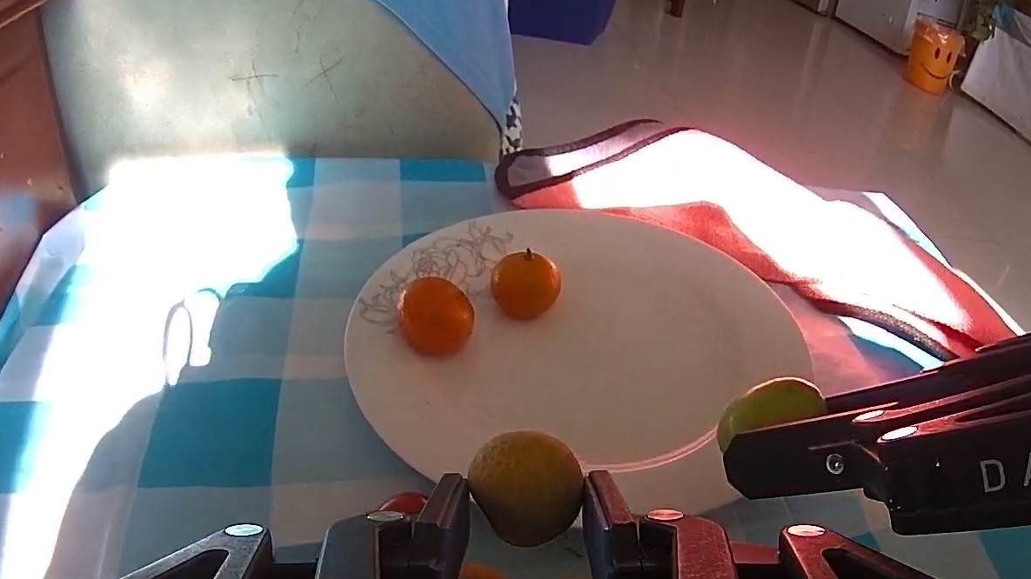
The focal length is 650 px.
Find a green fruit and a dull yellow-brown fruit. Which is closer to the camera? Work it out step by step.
Green fruit: at (783, 400), depth ~ 17.3 cm
Dull yellow-brown fruit: at (527, 478), depth ~ 13.9 cm
Depths: 13.9 < 17.3
Closer to the camera: dull yellow-brown fruit
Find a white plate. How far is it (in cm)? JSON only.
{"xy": [658, 329], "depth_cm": 29.6}
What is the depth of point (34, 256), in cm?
31.0
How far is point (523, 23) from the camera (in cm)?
170.2
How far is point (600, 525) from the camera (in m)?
0.113
